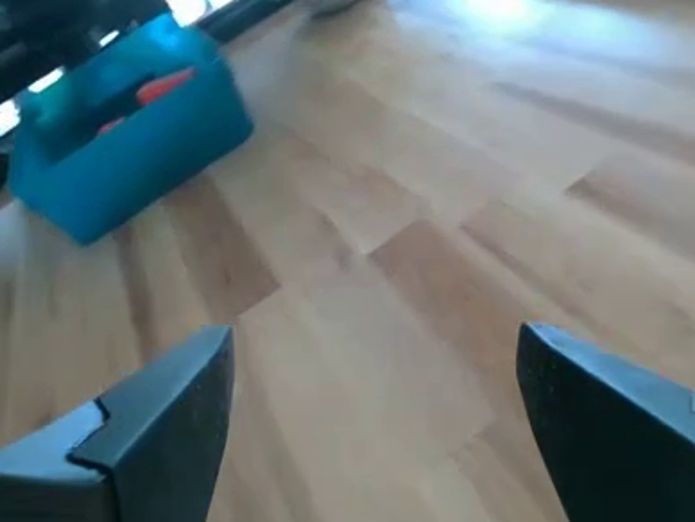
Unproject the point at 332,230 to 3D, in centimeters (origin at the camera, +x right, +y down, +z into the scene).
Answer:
(-0.9, -1.8, 33.9)

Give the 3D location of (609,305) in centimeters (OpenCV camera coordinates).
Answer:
(10.4, 1.8, 23.5)

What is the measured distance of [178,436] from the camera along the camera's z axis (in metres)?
0.077

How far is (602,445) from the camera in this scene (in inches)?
3.18

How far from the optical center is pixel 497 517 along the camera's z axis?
7.71 inches

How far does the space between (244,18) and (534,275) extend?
22.15 inches

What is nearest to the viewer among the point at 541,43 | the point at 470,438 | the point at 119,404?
the point at 119,404

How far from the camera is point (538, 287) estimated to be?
0.833 ft

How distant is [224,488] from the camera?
24.5 cm

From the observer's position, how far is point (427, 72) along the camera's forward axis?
0.428 meters

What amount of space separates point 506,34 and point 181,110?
244mm

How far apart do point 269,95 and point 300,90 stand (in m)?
0.034

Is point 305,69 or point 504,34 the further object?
point 305,69

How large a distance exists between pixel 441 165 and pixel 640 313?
0.148 meters

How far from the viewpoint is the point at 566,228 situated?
271 mm

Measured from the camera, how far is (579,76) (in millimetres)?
349

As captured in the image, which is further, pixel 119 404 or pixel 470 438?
pixel 470 438

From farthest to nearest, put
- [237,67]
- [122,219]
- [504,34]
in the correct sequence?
[237,67]
[122,219]
[504,34]

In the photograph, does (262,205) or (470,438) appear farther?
(262,205)

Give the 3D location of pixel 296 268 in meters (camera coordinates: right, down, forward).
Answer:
(-0.029, 0.004, 0.328)

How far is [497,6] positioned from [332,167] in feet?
0.661

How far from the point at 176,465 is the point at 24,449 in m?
0.020

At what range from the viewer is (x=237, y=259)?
0.355 meters
